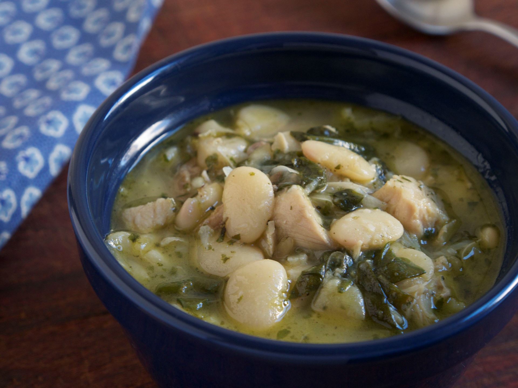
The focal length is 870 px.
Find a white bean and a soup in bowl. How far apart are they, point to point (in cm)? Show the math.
White bean: pixel (247, 203), depth ≈ 25.8 cm
Soup in bowl: pixel (307, 224), depth ≈ 25.2 cm
Offset across the image ≈ 1.8 cm
Depth offset = 25.8 - 25.2 = 0.6 cm
Total distance = sqrt(offset across the image^2 + depth offset^2) = sqrt(1.8^2 + 0.6^2) = 1.9 cm
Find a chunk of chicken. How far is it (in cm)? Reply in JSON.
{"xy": [412, 204], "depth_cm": 26.0}
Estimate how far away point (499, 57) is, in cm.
38.6
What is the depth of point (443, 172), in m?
0.287
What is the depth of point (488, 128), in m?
0.273
